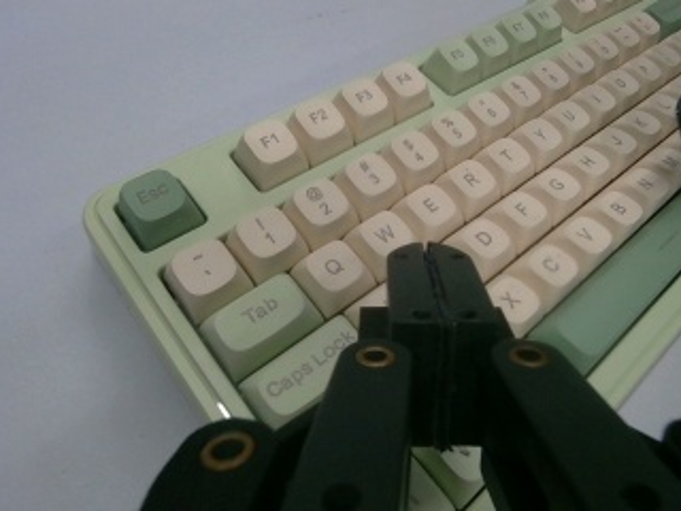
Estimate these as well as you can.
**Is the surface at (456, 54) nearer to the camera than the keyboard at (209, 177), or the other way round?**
keyboard at (209, 177)

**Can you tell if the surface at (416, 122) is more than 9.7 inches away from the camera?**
no

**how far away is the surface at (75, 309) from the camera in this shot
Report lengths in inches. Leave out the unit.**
6.1

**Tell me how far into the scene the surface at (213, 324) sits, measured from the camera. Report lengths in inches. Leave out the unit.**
4.6

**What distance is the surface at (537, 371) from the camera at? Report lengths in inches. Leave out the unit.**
2.5

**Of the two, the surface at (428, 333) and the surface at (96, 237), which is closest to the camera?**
surface at (428, 333)

